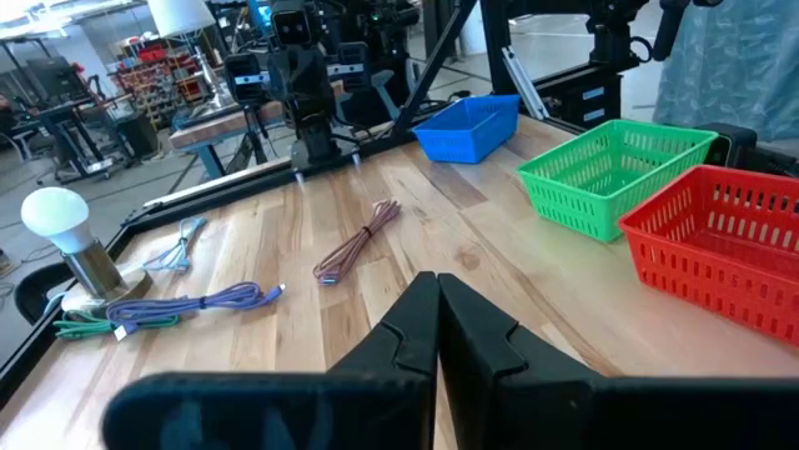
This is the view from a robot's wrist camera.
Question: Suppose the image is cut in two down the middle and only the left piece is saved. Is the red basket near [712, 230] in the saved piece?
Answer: no

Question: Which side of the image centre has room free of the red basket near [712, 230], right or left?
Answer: left

